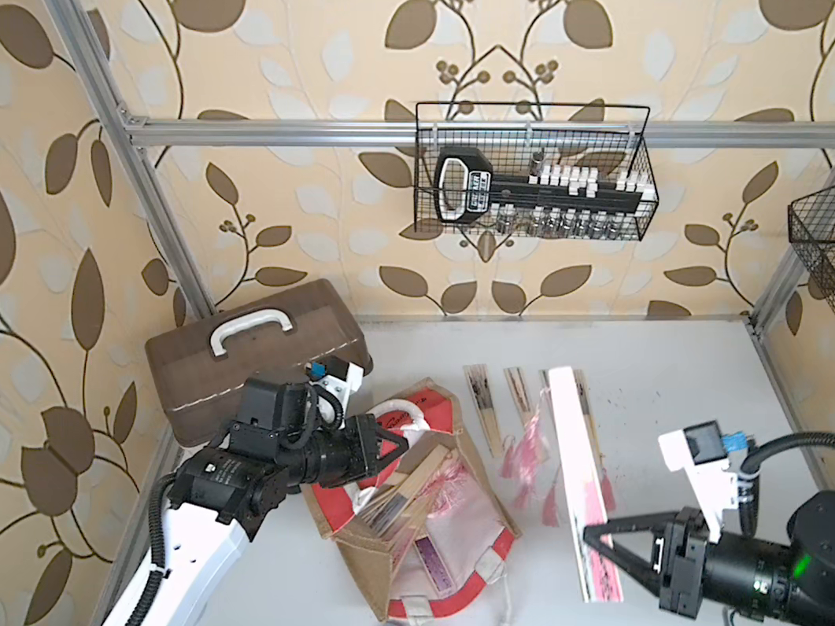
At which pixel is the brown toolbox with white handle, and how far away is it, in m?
(205, 365), 0.895 m
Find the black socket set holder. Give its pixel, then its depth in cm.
(467, 189), 85.4 cm
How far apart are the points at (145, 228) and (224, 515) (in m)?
0.78
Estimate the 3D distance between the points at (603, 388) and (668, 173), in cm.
39.7
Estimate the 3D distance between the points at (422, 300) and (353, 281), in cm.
14.7
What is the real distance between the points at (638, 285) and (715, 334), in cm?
19.0
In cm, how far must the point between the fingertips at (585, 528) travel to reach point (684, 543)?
10.3
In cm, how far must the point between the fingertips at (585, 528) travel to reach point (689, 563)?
10.7
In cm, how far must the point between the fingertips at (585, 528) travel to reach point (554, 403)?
11.5
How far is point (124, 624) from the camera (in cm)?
42.9
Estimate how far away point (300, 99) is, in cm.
90.7
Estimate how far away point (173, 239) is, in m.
1.08
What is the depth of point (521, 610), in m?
0.85
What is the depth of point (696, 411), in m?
1.08
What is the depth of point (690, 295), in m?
1.21
